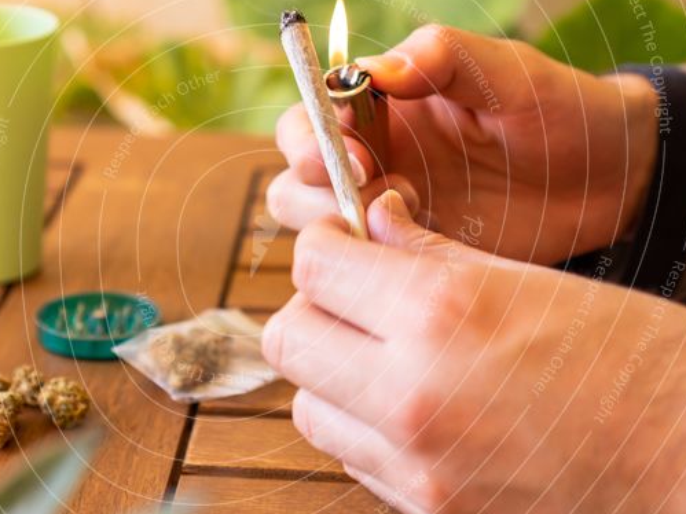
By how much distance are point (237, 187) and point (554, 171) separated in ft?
0.65

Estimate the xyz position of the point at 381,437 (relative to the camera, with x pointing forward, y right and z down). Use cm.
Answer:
(39, 1, 6)

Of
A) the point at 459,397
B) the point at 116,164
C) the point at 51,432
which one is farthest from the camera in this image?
the point at 116,164

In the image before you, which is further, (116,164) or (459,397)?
(116,164)

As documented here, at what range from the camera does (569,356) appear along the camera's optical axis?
39 centimetres

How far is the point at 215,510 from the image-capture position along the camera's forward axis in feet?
1.29

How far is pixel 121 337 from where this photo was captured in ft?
1.64

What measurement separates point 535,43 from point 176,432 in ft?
3.01

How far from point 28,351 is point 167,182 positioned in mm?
218

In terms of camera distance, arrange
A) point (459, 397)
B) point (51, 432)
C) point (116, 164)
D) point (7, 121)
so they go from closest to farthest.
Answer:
point (459, 397), point (51, 432), point (7, 121), point (116, 164)

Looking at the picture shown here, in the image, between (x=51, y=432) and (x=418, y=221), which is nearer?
(x=51, y=432)

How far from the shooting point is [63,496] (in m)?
0.39

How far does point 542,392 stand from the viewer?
0.38 meters

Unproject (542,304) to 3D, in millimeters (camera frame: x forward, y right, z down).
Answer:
(385, 63, 15)

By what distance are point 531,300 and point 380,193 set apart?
13cm

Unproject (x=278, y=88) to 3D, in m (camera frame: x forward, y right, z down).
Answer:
(1.19, -0.06, -0.17)

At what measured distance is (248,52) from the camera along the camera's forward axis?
4.28 ft

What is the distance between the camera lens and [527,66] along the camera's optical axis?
1.81 feet

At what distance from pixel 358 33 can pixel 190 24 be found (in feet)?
1.47

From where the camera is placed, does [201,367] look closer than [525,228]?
Yes

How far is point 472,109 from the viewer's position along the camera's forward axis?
1.86 ft

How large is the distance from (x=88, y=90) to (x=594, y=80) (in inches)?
36.4

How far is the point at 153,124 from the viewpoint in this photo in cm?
125
